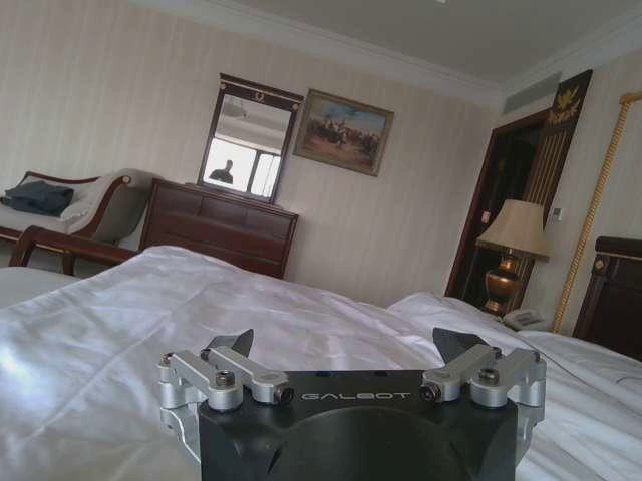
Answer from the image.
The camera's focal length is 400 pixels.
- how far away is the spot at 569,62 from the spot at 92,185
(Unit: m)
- The distance separating the spot at 92,185 and the spot at 569,62 is roughly 3.775 m.
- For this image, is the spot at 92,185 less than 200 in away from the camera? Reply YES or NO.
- YES.
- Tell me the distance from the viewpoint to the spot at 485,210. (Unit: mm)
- Measured from the camera, the spot at 485,210 is 3636 mm away.
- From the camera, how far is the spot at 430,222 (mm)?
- The spot at 430,222 is at a depth of 3742 mm.
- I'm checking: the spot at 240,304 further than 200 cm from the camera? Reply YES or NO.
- NO.
